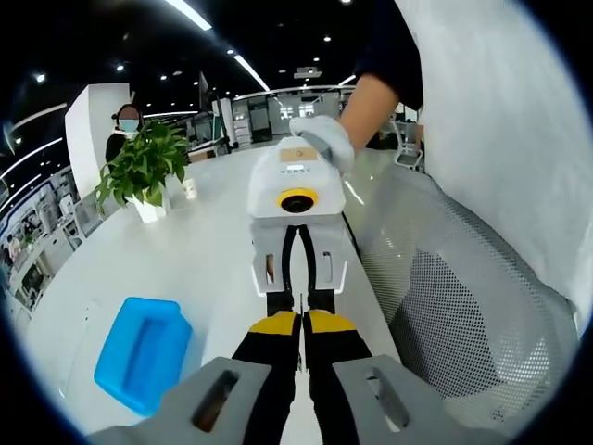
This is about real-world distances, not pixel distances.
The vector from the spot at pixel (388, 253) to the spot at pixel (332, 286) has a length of 18.4 centimetres.
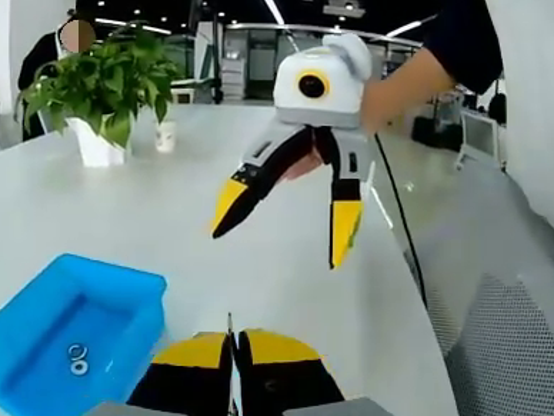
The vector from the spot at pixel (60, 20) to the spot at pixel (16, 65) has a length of 85.2 centimetres.
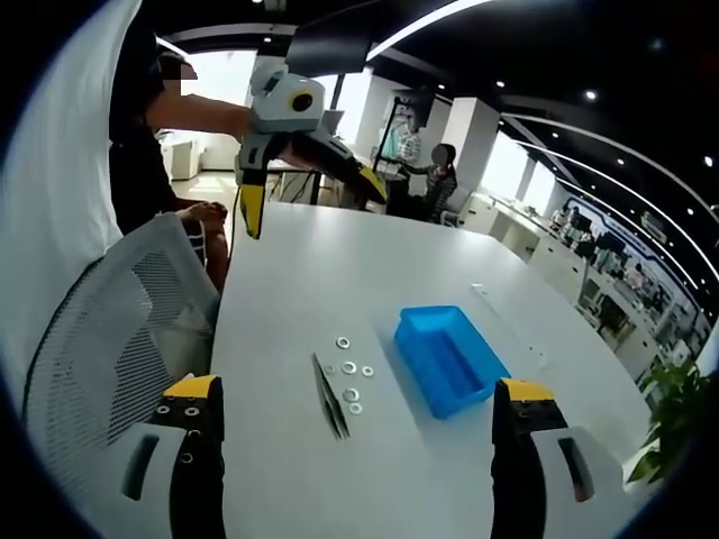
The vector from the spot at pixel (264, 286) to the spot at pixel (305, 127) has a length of 26.6 centimetres.
